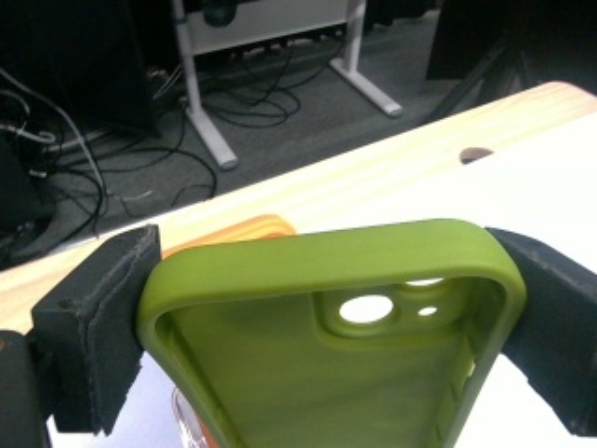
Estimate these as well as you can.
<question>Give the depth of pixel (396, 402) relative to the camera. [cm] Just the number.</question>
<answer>12.4</answer>
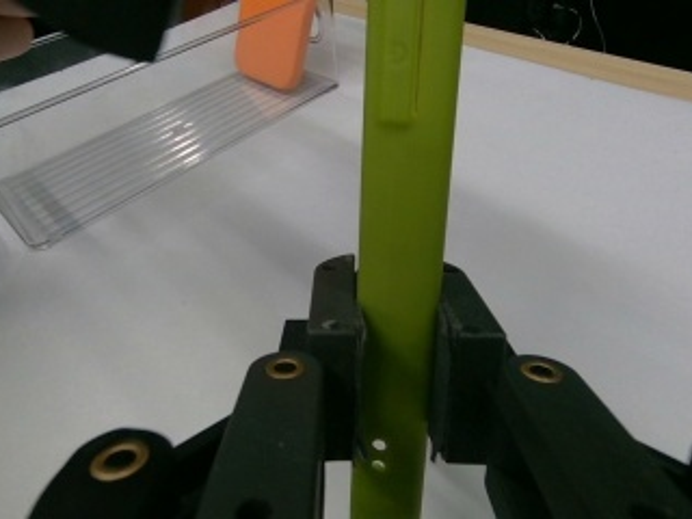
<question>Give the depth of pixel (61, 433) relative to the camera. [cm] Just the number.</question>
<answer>18.8</answer>
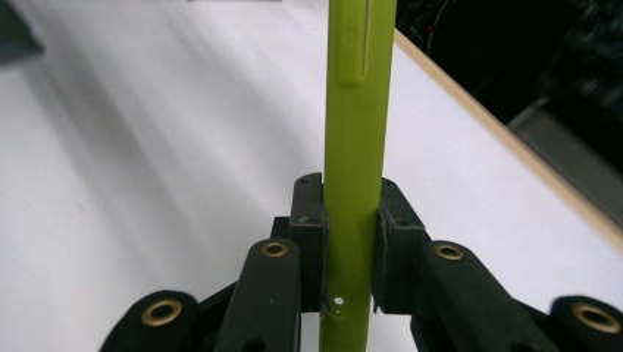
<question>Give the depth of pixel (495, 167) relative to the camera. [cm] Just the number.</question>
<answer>32.1</answer>
